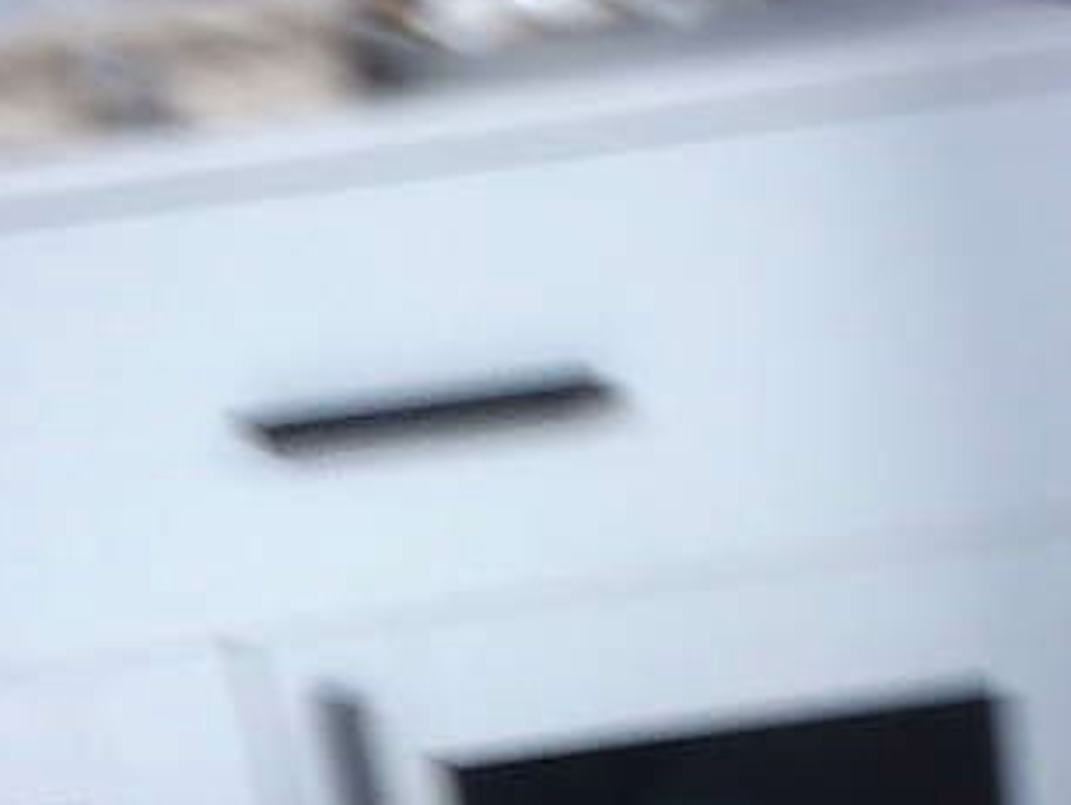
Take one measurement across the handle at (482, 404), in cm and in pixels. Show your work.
Real size ≈ 15.1 cm
Opposite edges: (248, 437), (612, 386)
Size in the image = sqrt((612 - 248)^2 + (437 - 386)^2) = 368 px
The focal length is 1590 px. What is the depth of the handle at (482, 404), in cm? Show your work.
Distance from the camera = focal length * real size / size in the image = 1590 * 15.1 / 368 = 65.2 cm
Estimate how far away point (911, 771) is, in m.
0.73
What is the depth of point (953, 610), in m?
0.69
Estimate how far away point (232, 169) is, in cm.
62.5
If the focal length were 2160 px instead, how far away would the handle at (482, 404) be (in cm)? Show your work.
Distance from the camera = focal length * real size / size in the image = 2160 * 15.1 / 368 = 88.6 cm
